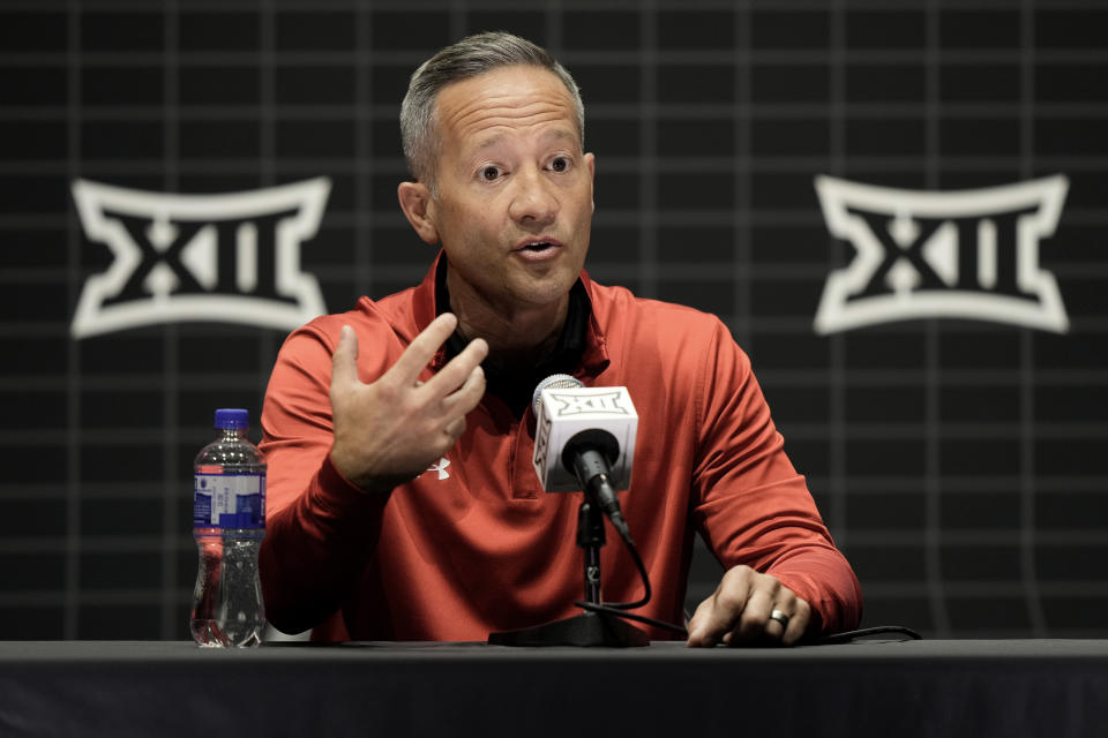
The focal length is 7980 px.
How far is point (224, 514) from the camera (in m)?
6.390
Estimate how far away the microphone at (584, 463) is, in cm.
631.3
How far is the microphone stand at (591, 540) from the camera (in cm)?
629.1
